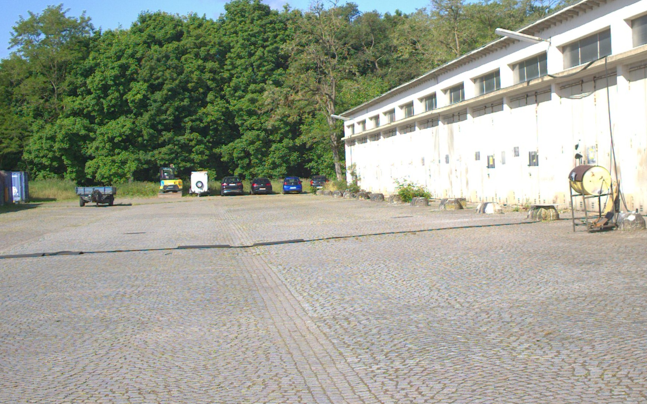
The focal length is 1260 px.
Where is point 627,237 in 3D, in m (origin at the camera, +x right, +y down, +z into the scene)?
(5.70, 0.67, 23.65)

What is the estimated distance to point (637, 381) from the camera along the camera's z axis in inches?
340

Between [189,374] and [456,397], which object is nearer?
[456,397]

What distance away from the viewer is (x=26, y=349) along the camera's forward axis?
11507 millimetres

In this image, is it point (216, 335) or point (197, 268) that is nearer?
point (216, 335)

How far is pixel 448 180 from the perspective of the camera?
57.0 m

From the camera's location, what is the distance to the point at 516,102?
1698 inches

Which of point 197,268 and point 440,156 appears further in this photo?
point 440,156

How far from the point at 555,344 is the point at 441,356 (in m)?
1.02

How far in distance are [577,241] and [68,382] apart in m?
15.4

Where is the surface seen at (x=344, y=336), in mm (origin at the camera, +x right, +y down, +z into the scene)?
(200, 1277, 12061)

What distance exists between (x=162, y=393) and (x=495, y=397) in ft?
7.67

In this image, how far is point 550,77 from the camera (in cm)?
3951

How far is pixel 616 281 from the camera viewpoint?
1553cm

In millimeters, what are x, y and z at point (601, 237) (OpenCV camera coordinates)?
(5299, 677, 24063)

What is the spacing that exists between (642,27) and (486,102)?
16.7 meters

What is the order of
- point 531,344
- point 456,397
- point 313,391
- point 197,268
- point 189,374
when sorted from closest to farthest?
1. point 456,397
2. point 313,391
3. point 189,374
4. point 531,344
5. point 197,268

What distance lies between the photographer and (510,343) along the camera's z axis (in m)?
10.8

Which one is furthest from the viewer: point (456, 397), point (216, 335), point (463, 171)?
point (463, 171)

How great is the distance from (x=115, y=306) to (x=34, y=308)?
0.99 m

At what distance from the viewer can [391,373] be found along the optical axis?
9612 mm

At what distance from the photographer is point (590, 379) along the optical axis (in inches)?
344

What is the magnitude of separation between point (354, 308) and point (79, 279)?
23.4 feet
